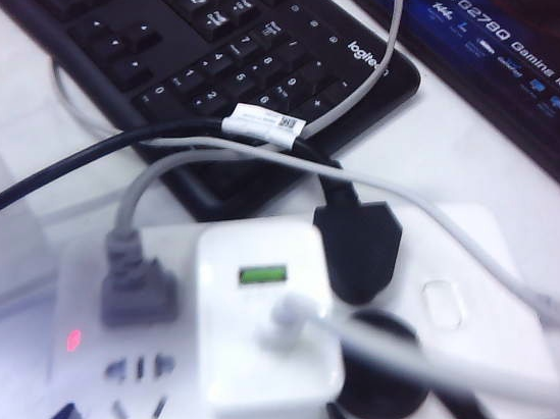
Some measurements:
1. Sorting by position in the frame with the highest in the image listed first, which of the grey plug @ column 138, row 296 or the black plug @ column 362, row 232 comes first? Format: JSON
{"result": "the black plug"}
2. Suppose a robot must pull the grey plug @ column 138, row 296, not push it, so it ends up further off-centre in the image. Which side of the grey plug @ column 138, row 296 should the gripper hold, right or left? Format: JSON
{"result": "left"}
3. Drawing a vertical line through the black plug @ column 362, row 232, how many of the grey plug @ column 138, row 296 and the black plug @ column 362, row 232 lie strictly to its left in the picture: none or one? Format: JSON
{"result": "one"}
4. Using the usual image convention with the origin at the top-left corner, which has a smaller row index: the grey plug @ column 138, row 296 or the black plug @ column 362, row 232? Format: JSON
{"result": "the black plug"}
